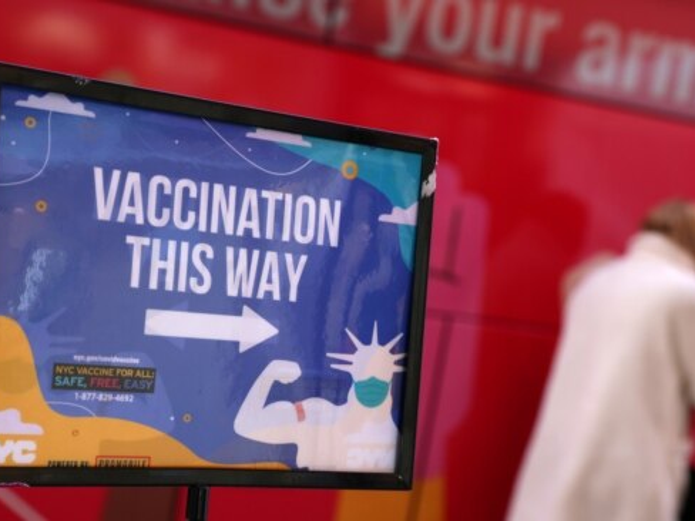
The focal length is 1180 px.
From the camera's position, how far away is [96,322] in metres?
1.05

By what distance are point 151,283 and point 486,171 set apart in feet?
6.55

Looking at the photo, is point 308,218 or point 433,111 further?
point 433,111

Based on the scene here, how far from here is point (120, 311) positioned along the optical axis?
1060 mm

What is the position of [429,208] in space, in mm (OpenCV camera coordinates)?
(83, -52, 1193)

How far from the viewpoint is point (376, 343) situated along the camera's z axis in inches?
45.6

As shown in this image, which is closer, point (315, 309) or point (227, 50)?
point (315, 309)

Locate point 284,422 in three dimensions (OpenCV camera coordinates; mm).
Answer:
(-60, 152, 1114)

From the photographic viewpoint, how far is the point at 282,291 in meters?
1.12

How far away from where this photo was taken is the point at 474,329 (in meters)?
2.96

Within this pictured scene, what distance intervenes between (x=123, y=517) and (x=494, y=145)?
4.22 feet

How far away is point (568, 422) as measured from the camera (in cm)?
275

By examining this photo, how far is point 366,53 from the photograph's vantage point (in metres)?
2.83

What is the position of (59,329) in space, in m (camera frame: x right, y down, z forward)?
(-0.25, 0.06, 1.04)

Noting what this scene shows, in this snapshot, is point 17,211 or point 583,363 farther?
point 583,363

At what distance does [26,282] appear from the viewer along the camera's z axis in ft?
3.36

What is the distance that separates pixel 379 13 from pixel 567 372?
957mm

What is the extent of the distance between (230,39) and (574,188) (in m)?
1.00

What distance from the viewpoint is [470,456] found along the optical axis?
2.99 metres

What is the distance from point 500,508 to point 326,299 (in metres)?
2.07

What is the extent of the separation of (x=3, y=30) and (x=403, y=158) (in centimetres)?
161
